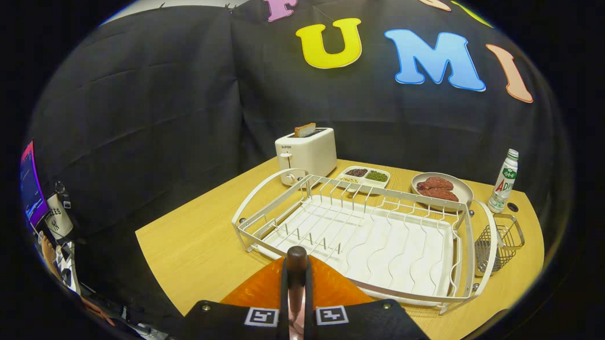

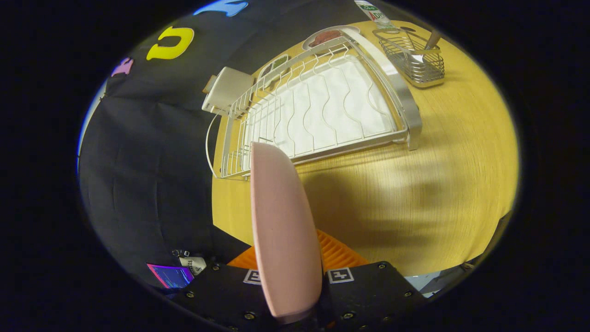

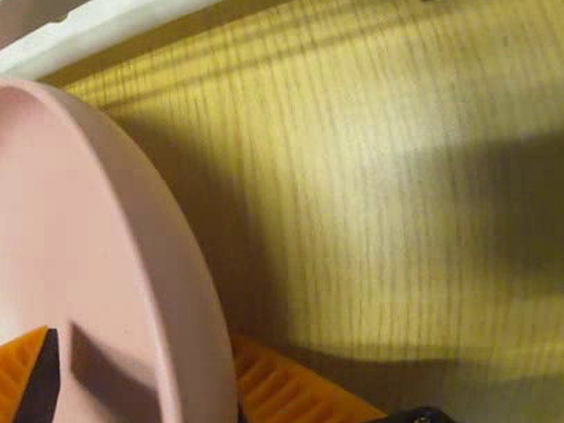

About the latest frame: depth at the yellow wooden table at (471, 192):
125 mm
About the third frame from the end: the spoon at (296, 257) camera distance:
107 mm
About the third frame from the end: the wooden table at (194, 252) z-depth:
328 mm
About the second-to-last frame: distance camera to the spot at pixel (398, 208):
171 mm
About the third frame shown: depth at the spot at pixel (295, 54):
140 mm
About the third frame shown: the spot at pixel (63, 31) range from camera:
165 mm
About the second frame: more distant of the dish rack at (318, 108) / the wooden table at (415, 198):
the dish rack
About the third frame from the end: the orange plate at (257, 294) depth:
80 mm
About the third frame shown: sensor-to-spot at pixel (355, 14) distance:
130 mm
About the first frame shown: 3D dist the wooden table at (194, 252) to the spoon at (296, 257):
352 mm
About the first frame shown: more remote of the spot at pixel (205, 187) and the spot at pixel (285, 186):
the spot at pixel (205, 187)
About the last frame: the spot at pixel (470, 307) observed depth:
128 mm
